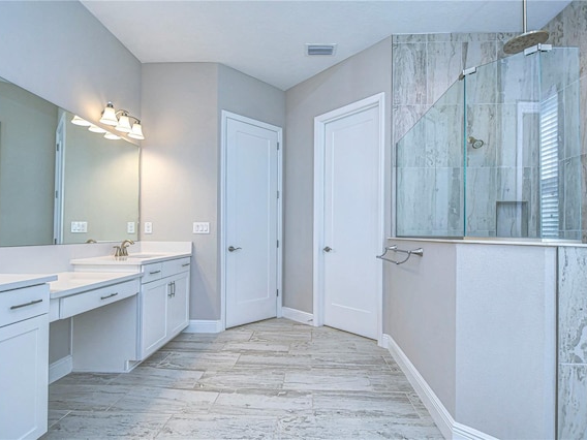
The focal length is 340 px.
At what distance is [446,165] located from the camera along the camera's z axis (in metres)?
2.46

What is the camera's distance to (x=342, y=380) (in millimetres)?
2370

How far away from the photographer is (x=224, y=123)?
3592 mm

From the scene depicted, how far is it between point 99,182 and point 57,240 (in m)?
0.70

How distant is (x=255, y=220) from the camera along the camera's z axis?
3.90 meters

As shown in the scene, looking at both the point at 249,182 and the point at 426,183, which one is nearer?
the point at 426,183

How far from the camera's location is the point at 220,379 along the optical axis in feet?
7.85

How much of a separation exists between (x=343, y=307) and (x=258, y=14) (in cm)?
283

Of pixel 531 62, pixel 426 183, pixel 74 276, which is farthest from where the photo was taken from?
pixel 426 183

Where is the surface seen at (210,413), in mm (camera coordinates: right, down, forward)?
(-481, 1122, 1962)

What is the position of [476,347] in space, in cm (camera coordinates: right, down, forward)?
(90, 63, 164)

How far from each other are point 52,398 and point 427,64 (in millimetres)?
3834

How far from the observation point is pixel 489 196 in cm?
210

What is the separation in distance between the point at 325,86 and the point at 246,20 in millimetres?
1176

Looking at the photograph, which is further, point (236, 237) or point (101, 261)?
point (236, 237)

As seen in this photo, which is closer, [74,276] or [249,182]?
[74,276]

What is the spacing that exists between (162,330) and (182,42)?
2.60 meters

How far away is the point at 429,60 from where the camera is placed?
9.99ft

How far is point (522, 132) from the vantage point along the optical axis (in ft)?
6.73

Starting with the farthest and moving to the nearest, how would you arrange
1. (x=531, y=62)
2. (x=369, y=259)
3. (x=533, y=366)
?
(x=369, y=259)
(x=531, y=62)
(x=533, y=366)

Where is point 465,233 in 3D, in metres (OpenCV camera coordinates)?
(0.97, 0.08, 1.90)

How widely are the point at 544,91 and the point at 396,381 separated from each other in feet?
6.77

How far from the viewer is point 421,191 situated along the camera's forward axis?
9.17 feet
